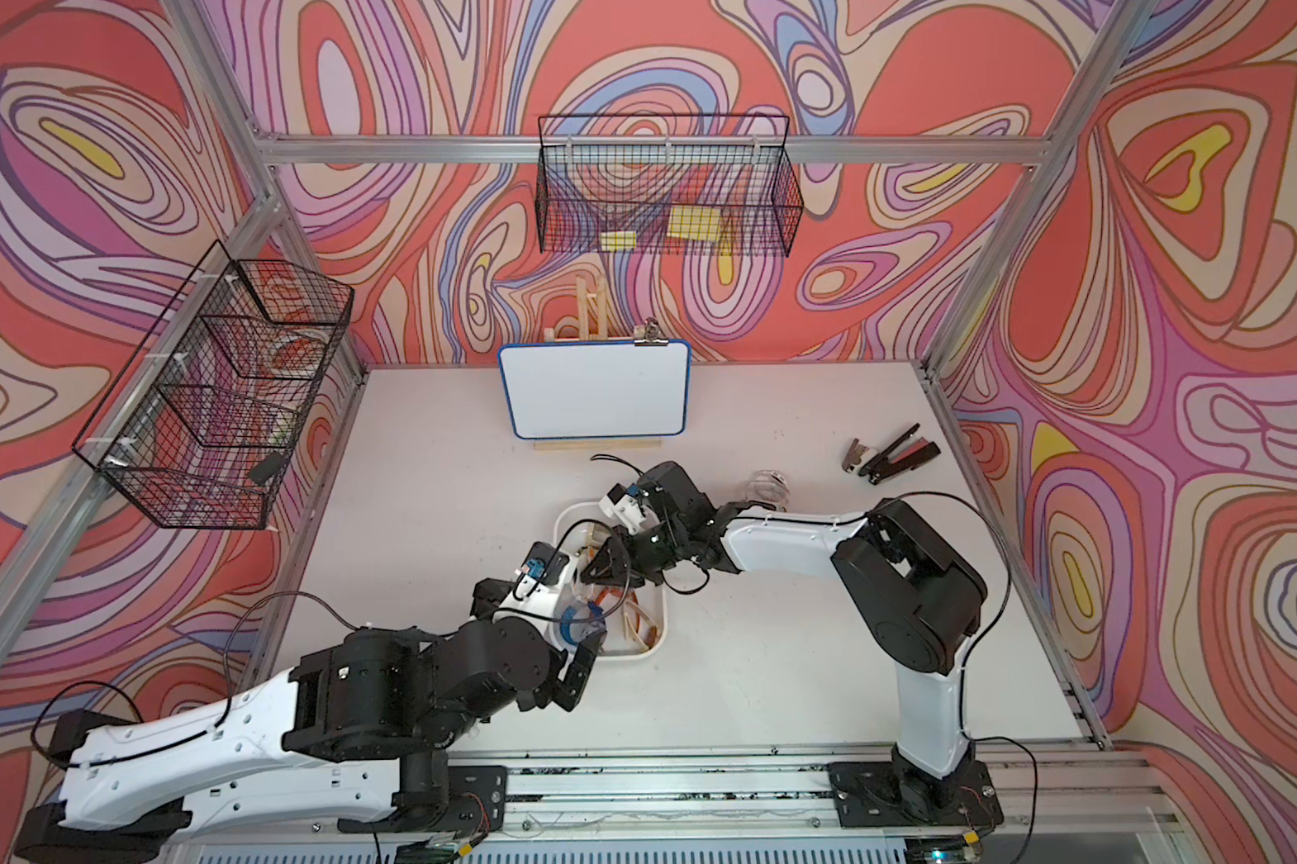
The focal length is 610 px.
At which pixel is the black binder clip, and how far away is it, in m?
(651, 338), 0.908 m
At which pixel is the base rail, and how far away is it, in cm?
(753, 822), 74.2 cm
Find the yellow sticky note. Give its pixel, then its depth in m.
(702, 223), 0.913 m
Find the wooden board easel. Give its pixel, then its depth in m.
(588, 310), 0.906 m
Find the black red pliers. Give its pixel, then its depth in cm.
(876, 465), 104.5 cm
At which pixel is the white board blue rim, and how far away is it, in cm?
(552, 391), 98.8 cm
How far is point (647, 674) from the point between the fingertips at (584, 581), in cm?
15.5
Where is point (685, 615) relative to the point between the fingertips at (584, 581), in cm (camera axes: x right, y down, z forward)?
15.0, 6.2, 3.8
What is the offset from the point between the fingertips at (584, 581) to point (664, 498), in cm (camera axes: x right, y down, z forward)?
10.7, -13.5, -12.2
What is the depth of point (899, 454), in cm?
107.0
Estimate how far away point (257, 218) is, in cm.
91.2
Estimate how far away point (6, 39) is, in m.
0.549
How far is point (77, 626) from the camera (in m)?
0.632
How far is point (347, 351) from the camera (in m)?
1.206
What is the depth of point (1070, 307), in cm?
88.2
